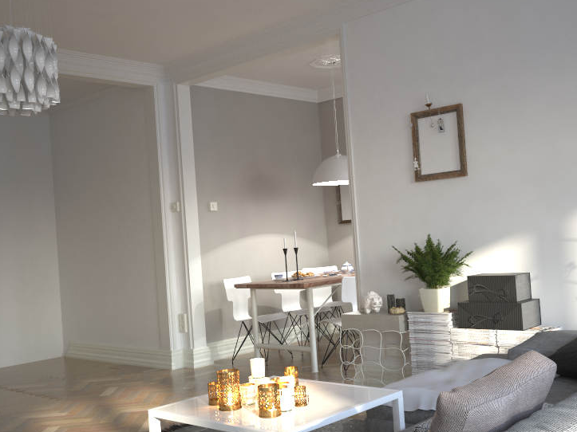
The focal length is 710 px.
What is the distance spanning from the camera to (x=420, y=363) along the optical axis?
14.7ft

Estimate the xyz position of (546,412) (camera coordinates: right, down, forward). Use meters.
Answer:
(0.52, 0.40, 1.40)

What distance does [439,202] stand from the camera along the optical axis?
15.3ft

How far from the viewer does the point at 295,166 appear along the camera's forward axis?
7878 mm

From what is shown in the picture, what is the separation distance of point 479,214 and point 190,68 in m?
3.14

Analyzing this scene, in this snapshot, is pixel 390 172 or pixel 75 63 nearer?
pixel 390 172

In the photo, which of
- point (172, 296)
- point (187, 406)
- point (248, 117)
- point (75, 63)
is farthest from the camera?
point (248, 117)

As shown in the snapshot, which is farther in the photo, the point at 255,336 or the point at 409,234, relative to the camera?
the point at 255,336

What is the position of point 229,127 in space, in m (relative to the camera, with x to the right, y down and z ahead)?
(-0.60, -0.90, 7.22)

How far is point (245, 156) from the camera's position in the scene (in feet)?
24.1

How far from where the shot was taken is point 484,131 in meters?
4.40

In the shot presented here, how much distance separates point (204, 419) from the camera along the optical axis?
2.51m

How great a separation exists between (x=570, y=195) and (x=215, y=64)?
3.33m

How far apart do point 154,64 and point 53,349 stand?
3398 mm

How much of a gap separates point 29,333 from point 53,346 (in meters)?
0.31

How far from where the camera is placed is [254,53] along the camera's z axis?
5844mm

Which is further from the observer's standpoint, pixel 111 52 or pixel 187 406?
pixel 111 52

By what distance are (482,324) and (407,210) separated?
1013mm

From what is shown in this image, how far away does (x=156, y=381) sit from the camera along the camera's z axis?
5.98 meters

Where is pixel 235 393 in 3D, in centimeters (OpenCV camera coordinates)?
(-20, 67, 268)

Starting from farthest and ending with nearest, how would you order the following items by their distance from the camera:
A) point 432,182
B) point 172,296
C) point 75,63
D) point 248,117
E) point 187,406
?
1. point 248,117
2. point 172,296
3. point 75,63
4. point 432,182
5. point 187,406

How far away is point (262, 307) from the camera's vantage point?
24.2 ft

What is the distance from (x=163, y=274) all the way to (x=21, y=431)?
2204 mm
